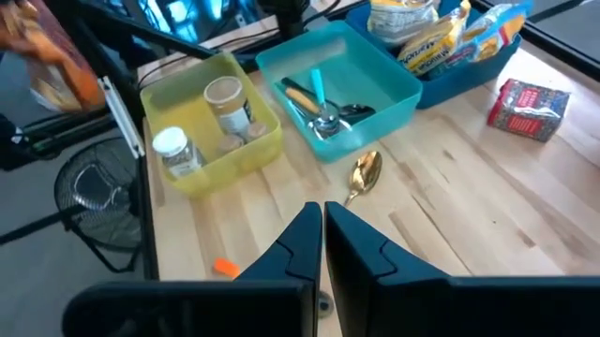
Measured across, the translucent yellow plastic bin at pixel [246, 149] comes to 18.8 centimeters.
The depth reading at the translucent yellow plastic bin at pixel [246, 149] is 44.2 centimeters.
